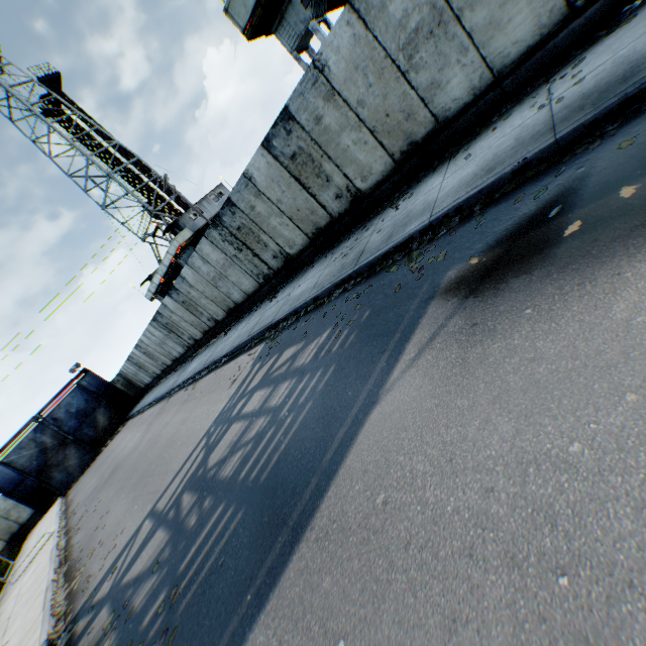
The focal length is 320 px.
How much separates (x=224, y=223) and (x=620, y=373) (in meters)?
11.6

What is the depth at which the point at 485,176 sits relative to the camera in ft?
16.0

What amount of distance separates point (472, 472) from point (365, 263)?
4.90m

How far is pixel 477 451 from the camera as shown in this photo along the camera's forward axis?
226 centimetres

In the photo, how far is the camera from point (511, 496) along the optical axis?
1922 millimetres

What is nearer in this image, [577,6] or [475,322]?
[475,322]

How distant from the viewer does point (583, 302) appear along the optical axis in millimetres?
2420

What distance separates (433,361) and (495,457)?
4.00ft

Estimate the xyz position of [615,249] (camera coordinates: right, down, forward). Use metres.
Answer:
(2.28, -0.57, 2.52)

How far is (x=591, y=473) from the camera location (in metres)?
1.71

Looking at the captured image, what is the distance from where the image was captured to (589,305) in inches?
93.1

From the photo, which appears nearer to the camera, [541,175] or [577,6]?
[541,175]

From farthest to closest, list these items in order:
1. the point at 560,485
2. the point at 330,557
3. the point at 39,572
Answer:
the point at 39,572 → the point at 330,557 → the point at 560,485

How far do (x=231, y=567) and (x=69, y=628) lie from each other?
17.5 ft

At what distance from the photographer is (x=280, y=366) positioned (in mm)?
6855

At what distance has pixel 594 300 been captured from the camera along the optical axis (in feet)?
7.77

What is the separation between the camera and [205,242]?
41.8ft

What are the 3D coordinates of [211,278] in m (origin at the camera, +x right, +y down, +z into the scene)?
(-4.94, -1.99, 14.32)

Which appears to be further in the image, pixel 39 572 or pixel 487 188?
pixel 39 572

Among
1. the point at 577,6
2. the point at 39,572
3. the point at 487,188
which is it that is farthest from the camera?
the point at 39,572

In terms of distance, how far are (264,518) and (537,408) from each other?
3.04 metres

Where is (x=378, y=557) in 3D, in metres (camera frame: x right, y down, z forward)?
(0.39, 1.67, 2.30)

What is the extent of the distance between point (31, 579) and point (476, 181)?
17668mm
